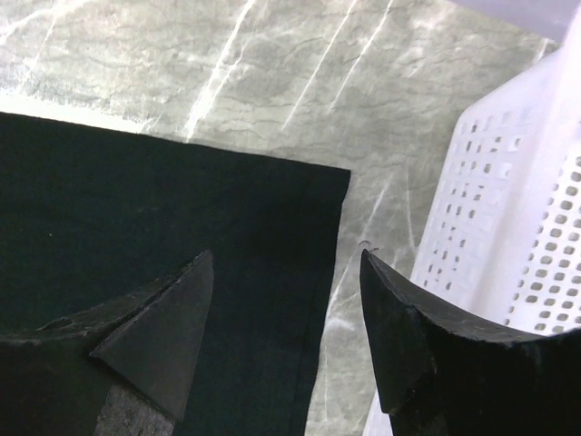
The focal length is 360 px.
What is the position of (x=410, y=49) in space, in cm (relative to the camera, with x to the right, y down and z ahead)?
(6.2, -9.1, 19.5)

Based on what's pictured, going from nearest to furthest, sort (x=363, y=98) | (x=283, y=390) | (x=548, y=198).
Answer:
(x=548, y=198) → (x=363, y=98) → (x=283, y=390)

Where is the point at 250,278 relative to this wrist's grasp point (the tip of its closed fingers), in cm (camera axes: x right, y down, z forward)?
(-2.2, 1.7, 5.6)

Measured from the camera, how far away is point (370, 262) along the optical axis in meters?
0.129

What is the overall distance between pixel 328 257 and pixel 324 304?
3.0 centimetres

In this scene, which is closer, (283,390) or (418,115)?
(418,115)

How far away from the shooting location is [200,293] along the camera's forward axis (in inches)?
5.16

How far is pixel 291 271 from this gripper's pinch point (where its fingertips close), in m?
0.062

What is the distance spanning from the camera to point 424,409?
0.075m

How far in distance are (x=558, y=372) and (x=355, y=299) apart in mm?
185

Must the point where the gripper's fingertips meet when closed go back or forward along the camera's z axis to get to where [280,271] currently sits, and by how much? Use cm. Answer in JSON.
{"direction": "forward", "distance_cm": 5.9}

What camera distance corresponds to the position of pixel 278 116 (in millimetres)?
189

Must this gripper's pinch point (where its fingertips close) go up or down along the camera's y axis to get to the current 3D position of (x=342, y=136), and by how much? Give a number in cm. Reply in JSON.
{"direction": "up", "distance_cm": 6.2}

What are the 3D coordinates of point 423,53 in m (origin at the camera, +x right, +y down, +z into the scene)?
(0.070, -0.090, 0.196)

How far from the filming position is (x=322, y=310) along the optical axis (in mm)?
219

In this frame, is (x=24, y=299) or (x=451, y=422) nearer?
(x=451, y=422)

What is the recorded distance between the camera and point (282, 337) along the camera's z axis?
0.218m

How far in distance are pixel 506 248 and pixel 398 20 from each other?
0.141m

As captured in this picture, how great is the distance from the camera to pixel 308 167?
198mm

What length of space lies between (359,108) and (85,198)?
0.151 metres

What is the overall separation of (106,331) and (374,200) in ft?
0.542

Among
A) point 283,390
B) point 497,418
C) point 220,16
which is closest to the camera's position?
point 497,418

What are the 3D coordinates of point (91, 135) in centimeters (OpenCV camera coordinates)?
(-10.1, -3.9, 17.3)

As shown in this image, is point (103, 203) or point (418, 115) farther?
point (418, 115)

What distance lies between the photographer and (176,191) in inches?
7.36

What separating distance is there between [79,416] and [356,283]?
17.3 cm

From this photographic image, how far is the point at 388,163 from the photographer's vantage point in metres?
0.206
